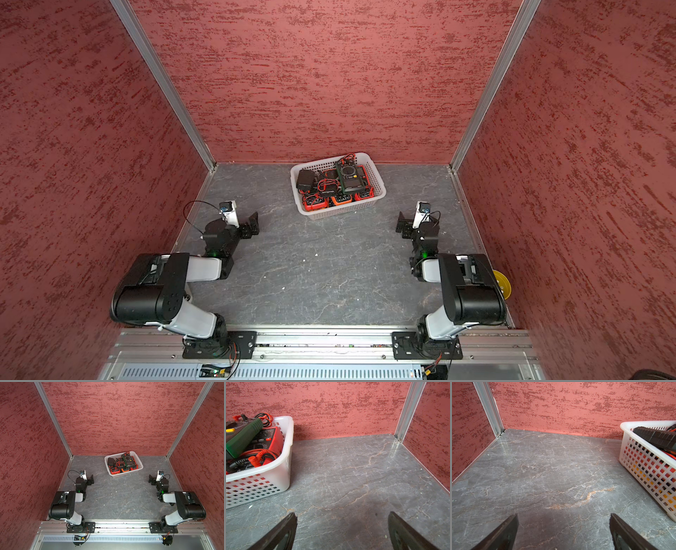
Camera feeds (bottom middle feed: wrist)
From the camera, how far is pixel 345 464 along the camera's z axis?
0.967 ft

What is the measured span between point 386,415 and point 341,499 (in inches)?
15.20

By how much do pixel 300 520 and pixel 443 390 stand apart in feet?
1.593

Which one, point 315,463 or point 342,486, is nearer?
point 342,486

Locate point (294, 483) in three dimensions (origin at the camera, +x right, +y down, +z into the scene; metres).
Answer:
(-0.116, 0.044, 0.258)

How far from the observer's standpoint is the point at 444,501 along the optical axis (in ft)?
0.639

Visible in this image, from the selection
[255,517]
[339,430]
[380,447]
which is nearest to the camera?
[255,517]

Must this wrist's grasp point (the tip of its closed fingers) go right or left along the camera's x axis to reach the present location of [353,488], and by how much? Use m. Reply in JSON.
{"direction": "right", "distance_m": 0.035}

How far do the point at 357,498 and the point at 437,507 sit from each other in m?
0.159

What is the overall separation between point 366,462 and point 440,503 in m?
0.181

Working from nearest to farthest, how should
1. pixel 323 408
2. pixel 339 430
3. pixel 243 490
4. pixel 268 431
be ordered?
pixel 243 490, pixel 268 431, pixel 323 408, pixel 339 430

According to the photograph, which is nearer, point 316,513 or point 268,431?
point 316,513

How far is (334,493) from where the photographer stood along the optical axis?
230 millimetres

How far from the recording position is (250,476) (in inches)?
6.44

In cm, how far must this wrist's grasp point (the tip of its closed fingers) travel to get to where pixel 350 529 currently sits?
10.1

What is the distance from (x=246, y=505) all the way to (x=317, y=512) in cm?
17.0

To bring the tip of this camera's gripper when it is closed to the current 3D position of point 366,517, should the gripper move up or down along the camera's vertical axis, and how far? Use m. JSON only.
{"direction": "down", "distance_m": 0.046}

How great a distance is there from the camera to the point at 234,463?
0.559ft

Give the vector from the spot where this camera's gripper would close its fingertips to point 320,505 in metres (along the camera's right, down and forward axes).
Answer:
(-0.041, 0.032, 0.115)

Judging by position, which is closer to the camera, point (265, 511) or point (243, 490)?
point (243, 490)

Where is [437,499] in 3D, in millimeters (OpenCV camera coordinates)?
(216, 67, 199)

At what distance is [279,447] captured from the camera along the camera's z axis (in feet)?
0.858

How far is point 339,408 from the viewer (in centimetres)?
37.5

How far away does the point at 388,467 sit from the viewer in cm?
27.5

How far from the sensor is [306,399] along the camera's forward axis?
0.355 metres

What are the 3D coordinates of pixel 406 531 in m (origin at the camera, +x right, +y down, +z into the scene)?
(0.052, 0.046, 0.070)

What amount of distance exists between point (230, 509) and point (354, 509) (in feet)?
0.916
